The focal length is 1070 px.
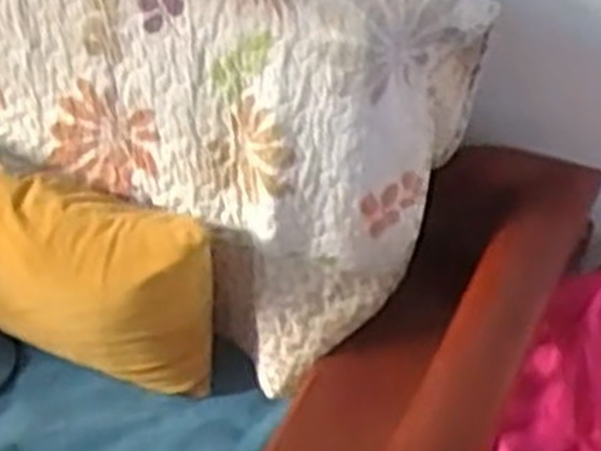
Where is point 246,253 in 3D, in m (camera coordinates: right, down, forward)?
(-0.069, 0.036, 1.364)

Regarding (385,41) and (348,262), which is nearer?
(385,41)

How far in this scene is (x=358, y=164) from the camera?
3.939ft

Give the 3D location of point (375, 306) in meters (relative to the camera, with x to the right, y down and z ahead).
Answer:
(0.091, 0.098, 1.310)

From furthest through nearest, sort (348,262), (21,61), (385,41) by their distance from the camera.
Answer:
1. (21,61)
2. (348,262)
3. (385,41)

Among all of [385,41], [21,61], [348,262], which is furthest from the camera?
[21,61]

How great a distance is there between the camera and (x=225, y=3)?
1.20m

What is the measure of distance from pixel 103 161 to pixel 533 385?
0.62 metres

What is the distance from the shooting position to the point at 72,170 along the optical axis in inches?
56.64

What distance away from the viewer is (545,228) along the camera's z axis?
1173 mm

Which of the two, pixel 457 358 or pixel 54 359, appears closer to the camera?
pixel 457 358

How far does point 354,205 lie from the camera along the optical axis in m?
1.23

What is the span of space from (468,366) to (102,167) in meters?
0.56

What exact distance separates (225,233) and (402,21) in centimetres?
38.4

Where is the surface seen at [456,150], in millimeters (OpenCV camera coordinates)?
(196, -95, 1361)

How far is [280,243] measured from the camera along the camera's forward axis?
1273mm

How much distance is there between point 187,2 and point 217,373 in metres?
0.53

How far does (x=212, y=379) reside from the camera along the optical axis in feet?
4.79

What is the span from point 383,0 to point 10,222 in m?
0.56

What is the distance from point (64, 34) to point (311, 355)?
1.693ft

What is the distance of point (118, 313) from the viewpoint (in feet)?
4.38

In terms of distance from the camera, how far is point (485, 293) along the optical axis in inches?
46.29
